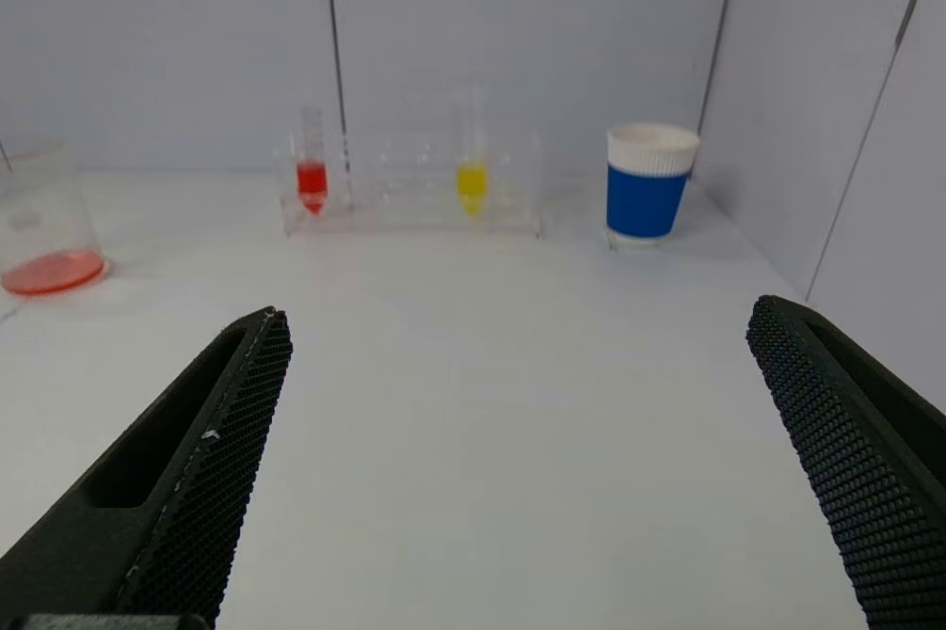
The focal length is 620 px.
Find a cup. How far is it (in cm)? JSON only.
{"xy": [649, 149], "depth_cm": 49.3}
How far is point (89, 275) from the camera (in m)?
0.482
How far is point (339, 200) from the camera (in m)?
0.575
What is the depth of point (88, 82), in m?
0.659
